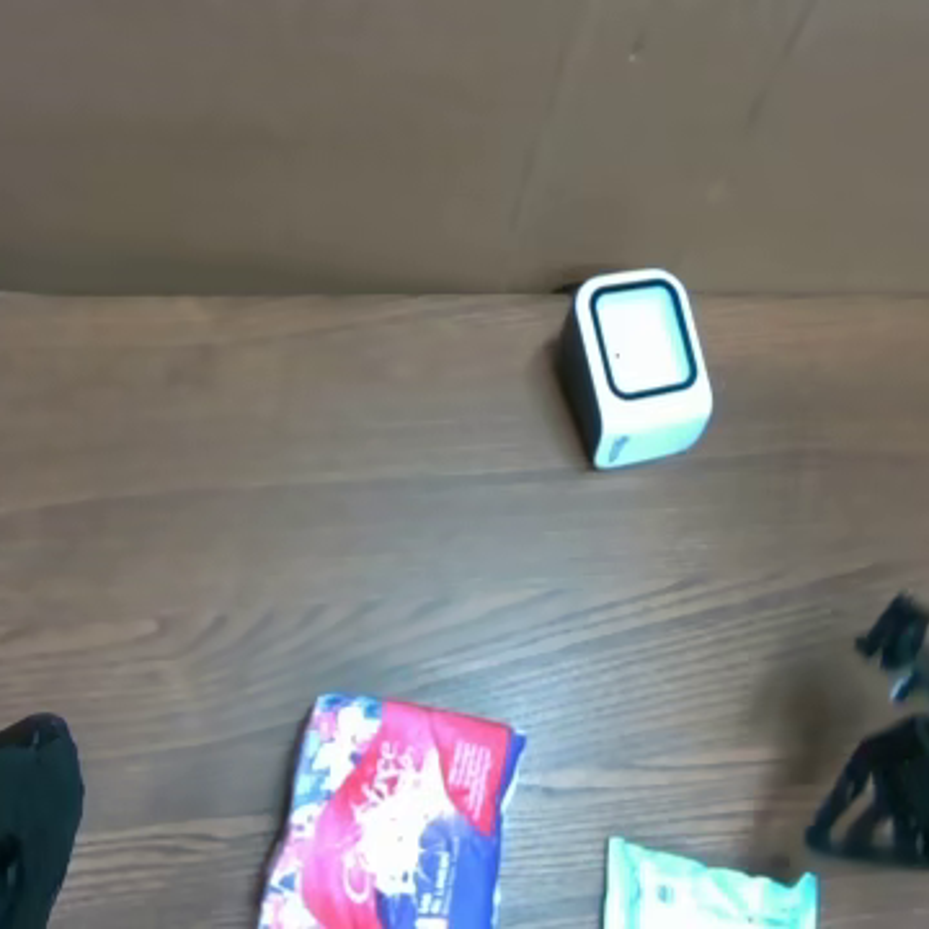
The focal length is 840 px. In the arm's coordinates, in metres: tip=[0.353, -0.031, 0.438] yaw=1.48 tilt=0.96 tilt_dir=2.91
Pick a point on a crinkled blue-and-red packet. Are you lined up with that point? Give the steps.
Crinkled blue-and-red packet: at (388, 850)
Going straight down, the gripper lands at: (355, 879)
Offset right in the picture ≈ 0.016 m
Offset up in the picture ≈ 0.013 m
Picture right, in the arm's axes = (cos(yaw), sin(yaw)) = (cos(1.48), sin(1.48)) = (0.091, 0.996)
Picture up, in the arm's axes = (-sin(yaw), cos(yaw)) = (-0.996, 0.091)
Move = offset right · picture right + offset up · picture up = 0.016 · (0.091, 0.996) + 0.013 · (-0.996, 0.091) = (-0.011, 0.017) m
New position = tip + move = (0.353, -0.031) + (-0.011, 0.017) = (0.342, -0.014) m
Length of the move = √((-0.011)² + 0.017²) = 0.02025 m
Lined up (within 0.02 m)? 0.02025 ≥ 0.02, so no
